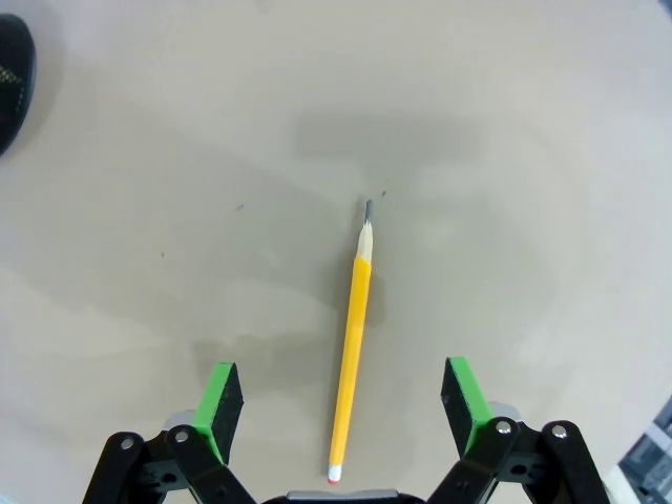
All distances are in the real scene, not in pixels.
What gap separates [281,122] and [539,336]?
0.169 m

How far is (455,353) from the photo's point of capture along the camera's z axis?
18.3cm

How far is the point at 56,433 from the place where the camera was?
0.178 meters

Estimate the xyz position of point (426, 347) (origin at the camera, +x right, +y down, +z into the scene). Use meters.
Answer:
(0.044, 0.041, 0.180)

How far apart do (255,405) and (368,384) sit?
5.8 centimetres

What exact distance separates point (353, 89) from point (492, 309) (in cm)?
12.2

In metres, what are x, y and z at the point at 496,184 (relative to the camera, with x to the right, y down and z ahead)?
(0.072, -0.035, 0.160)

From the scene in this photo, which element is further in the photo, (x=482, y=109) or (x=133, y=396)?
(x=133, y=396)

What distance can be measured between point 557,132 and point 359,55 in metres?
0.100

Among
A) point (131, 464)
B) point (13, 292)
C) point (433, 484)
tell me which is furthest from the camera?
point (433, 484)

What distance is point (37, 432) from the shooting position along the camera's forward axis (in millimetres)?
177

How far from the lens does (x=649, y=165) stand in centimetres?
16.5

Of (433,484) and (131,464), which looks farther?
(433,484)

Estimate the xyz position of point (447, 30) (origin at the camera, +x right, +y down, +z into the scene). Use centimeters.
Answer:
(4.8, -9.9, 13.8)

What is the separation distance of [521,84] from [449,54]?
3.7 cm

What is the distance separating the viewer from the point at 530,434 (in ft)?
0.310

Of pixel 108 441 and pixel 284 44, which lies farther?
pixel 284 44

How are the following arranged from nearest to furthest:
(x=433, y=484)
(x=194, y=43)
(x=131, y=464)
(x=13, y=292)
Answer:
1. (x=131, y=464)
2. (x=194, y=43)
3. (x=13, y=292)
4. (x=433, y=484)

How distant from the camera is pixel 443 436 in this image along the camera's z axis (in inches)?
7.88

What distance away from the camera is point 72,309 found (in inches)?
6.17

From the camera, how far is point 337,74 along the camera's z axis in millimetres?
140

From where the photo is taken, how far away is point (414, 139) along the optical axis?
0.151 metres

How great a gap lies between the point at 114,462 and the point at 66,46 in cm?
16.8
